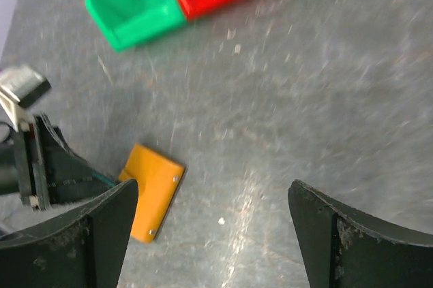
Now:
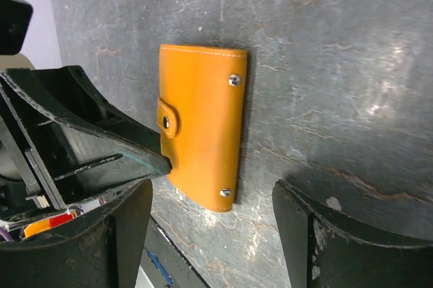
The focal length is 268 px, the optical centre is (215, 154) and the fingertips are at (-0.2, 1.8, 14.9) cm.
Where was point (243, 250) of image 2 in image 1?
[171, 267]
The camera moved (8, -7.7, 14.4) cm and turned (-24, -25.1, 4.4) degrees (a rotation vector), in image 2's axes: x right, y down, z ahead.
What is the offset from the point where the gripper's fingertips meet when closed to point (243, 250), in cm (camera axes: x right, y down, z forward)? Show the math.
Match in image 1: (171, 267)
Lens distortion: small
Without the rotation = (171, 267) rotated by (24, 25.1, -4.4) degrees = (295, 147)
Shift in y = 147 - 250 = -103 px
Pixels from centre = 147 - 154 = -7 px
Depth = (focal length × move down - pixels from centre × move ahead) / shift = (268 × (-7.7) - (-7) × 14.4) / (-103) = (-2063.6 - (-100.8)) / (-103) = -1962.8 / (-103) = 19.1 cm
Right of the camera = (x - centre x) × depth / focal length = (243 - 215) × 19.1 / 268 = 2.0 cm
Down from the camera = (y - centre y) × depth / focal length = (250 - 154) × 19.1 / 268 = 6.8 cm
From the fingertips = (right, down, depth) - fingertips = (2.0, 6.8, 19.1) - (-0.2, 1.8, 14.9) = (2.2, 5.0, 4.2) cm
Between the fingers? no
